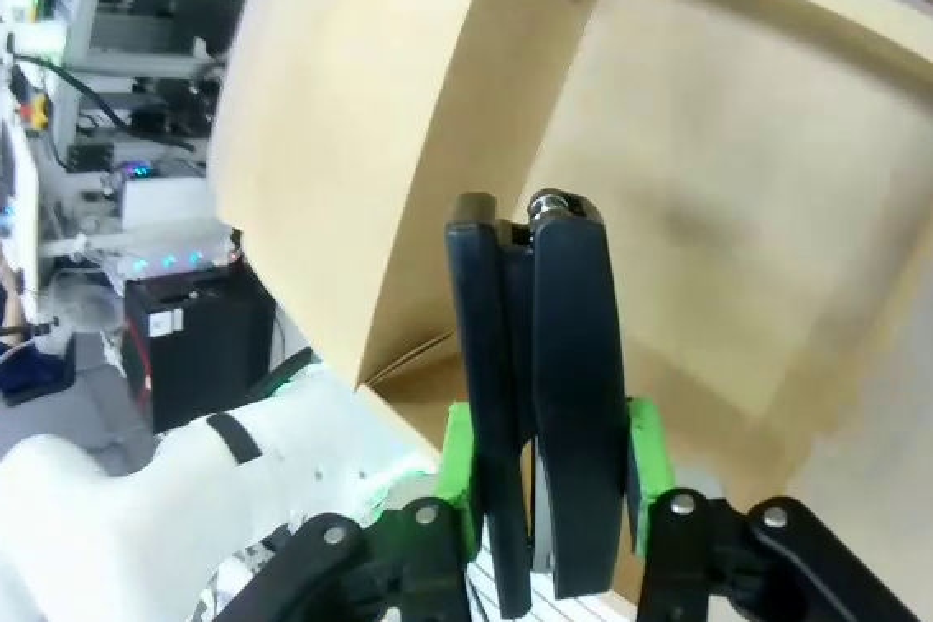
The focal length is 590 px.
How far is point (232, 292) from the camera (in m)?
1.884
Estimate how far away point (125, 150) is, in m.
1.646
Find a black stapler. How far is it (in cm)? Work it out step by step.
Position in the image: (555, 323)
Edge pixels: (471, 408), (622, 387)
Size in pixels = sqrt((622 - 471)**2 + (408 - 387)**2) = 152 px
Physical size ~ 3.3 cm
Depth = focal length * physical size / size in pixels = 590 * 3.3 / 152 = 12.8 cm
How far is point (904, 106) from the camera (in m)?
0.200
